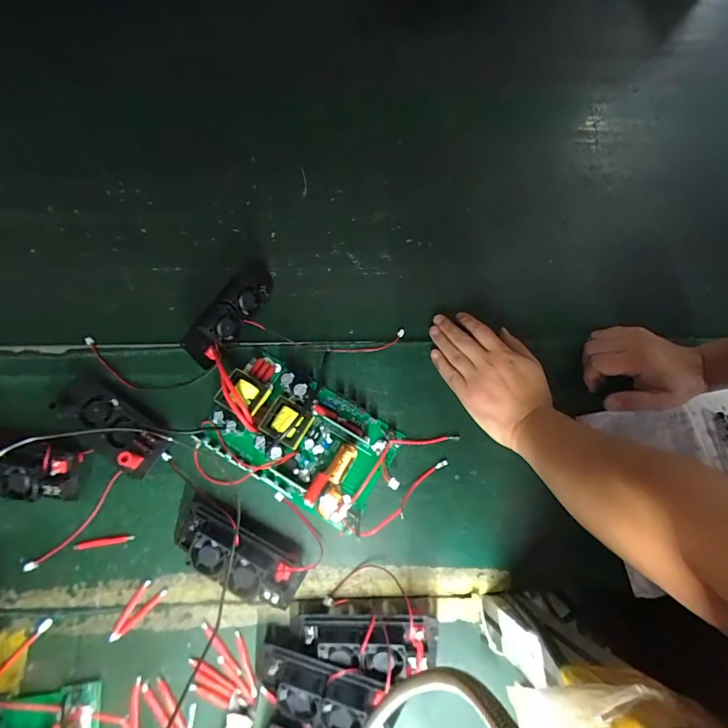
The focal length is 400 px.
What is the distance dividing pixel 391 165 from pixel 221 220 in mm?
614

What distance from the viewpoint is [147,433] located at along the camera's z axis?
45.1 centimetres

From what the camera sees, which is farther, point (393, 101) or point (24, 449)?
point (393, 101)

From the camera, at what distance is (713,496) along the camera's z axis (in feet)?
0.714

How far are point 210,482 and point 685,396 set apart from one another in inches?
22.21

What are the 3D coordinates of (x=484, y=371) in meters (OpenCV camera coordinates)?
(0.144, 0.009, 0.474)

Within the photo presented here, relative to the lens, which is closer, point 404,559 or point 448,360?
point 404,559

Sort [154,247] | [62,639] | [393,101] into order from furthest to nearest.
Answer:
[393,101] → [154,247] → [62,639]

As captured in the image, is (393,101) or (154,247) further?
(393,101)

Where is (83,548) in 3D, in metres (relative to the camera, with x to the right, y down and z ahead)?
(-0.310, 0.204, 0.441)

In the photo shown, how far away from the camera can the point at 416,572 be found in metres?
0.439

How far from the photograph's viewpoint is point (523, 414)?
1.491ft

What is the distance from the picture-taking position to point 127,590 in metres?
0.431

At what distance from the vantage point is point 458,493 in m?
0.467

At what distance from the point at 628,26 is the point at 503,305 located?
0.949m

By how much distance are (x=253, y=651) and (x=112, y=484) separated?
0.799ft

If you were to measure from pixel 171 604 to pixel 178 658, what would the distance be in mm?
52

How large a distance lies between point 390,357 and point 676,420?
0.364 metres

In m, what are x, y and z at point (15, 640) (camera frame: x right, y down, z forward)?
(-0.365, 0.289, 0.417)

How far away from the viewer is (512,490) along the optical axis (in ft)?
1.556

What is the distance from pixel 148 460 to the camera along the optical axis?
0.452 meters

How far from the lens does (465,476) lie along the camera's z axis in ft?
1.555

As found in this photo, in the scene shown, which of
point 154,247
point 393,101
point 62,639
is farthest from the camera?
point 393,101
